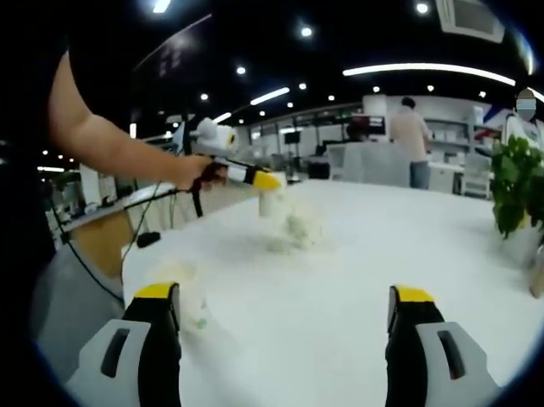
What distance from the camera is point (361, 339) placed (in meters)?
0.165

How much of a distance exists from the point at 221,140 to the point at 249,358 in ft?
1.170

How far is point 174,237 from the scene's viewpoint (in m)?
0.550

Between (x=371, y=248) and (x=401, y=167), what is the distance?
2.550 feet

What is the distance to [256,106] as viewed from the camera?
5.439m

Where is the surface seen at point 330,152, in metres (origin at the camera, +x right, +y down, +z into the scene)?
(0.731, -0.654, 2.174)

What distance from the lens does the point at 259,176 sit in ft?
1.075

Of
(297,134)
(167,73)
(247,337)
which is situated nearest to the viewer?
(247,337)

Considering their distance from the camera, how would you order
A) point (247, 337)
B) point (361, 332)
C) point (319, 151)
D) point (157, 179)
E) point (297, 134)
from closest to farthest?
point (361, 332) → point (247, 337) → point (157, 179) → point (297, 134) → point (319, 151)

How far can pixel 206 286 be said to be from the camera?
311 mm

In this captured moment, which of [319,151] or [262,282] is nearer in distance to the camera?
[262,282]

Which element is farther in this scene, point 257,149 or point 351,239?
point 257,149

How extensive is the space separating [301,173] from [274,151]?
1162 mm

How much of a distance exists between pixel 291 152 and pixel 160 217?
5453mm

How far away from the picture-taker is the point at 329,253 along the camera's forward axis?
38.1 cm

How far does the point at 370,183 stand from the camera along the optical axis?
3.282ft

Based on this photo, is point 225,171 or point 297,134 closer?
point 225,171

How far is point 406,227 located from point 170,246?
0.706 m

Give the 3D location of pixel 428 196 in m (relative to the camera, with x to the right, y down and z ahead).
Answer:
(0.761, -0.040, 0.652)

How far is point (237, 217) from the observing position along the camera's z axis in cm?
67.4

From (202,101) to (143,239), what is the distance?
4.876 m

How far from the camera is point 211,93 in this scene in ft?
12.682

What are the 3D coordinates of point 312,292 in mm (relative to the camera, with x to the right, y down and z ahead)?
(65, 148, 273)
